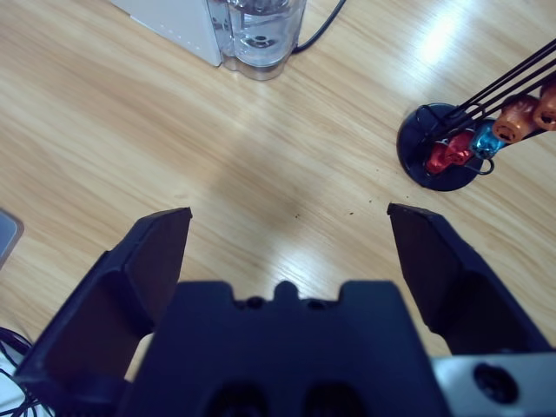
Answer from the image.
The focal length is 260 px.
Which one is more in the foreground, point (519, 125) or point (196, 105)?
point (519, 125)
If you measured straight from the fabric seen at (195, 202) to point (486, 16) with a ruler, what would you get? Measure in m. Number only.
not in view
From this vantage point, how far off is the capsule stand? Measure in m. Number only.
0.31
